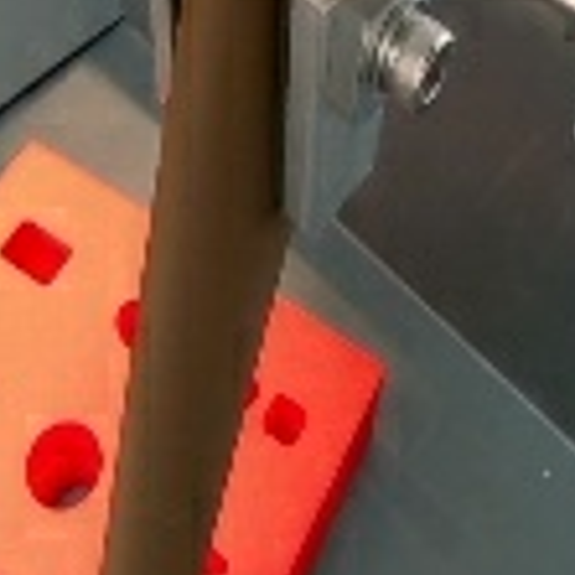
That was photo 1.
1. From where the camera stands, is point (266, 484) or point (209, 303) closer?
point (209, 303)
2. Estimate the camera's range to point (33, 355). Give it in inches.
15.5
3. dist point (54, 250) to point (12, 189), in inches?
1.5
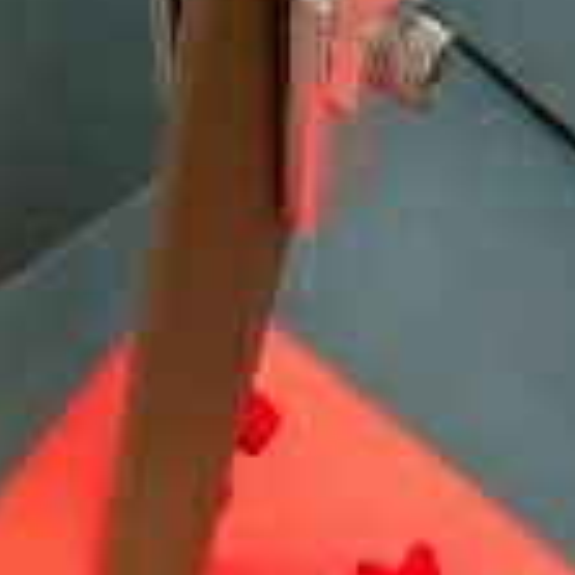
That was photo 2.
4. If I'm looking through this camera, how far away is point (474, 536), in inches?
10.1
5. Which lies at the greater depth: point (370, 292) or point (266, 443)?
point (370, 292)
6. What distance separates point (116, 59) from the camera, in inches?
13.7
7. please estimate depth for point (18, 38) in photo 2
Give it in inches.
12.3
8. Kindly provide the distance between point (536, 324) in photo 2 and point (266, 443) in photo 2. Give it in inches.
6.1
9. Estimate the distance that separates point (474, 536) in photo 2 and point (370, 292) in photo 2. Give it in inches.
5.0
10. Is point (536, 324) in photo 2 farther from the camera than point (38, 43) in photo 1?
No.
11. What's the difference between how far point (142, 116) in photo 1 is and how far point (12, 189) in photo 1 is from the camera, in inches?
4.1
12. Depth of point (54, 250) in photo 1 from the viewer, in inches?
17.3
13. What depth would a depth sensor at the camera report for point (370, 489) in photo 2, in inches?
10.2
